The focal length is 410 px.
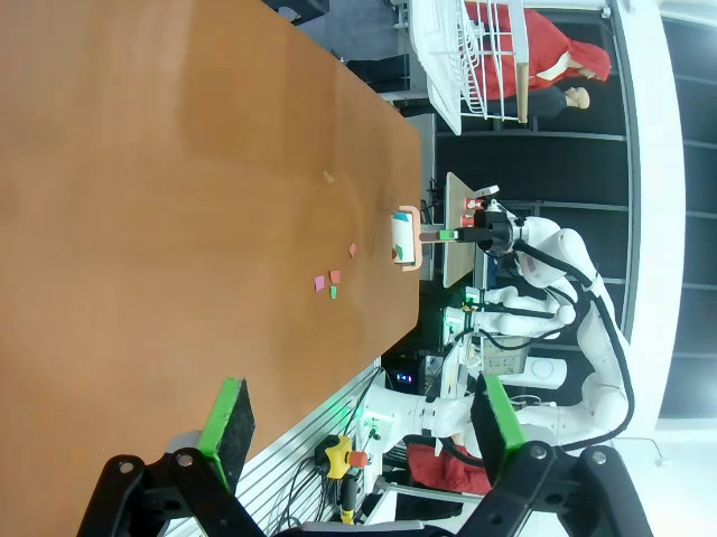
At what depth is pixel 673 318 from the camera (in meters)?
2.91

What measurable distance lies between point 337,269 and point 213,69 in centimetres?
40.3

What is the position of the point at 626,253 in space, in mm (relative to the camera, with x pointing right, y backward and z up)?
(2532, -3247, 199)

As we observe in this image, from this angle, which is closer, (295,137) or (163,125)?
(163,125)

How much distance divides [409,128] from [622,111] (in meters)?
3.35

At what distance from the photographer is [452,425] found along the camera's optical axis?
1.00m

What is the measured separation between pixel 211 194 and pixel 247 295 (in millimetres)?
133

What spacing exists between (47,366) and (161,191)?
184mm

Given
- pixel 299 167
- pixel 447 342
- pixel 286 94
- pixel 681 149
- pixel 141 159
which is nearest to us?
pixel 141 159

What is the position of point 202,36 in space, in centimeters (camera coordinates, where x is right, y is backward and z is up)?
(-16.2, -35.0, 24.8)

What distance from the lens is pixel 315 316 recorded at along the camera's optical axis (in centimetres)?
63.5

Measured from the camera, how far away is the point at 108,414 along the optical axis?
287 millimetres

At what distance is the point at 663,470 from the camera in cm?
257.9

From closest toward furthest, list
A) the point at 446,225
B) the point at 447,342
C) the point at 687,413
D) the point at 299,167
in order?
the point at 299,167 → the point at 446,225 → the point at 447,342 → the point at 687,413

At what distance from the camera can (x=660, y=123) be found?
2767mm

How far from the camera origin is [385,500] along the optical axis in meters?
1.15

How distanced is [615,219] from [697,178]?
0.98 metres

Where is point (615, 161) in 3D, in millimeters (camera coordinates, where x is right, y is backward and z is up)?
(2432, -3199, 1068)

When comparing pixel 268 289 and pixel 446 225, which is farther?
pixel 446 225

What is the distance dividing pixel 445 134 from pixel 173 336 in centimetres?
392.4

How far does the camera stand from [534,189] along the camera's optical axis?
11.754ft

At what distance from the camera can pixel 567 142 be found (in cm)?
338.7

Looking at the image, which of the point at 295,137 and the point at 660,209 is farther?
the point at 660,209
